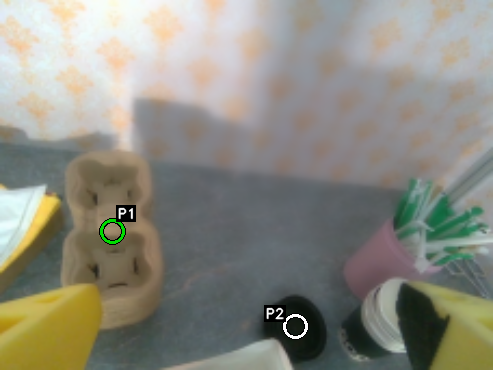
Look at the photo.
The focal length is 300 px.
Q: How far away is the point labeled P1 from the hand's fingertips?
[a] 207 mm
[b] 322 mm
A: [b] 322 mm
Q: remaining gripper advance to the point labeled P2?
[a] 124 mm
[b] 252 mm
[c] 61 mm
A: [b] 252 mm
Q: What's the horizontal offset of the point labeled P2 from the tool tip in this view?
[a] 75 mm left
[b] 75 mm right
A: [b] 75 mm right
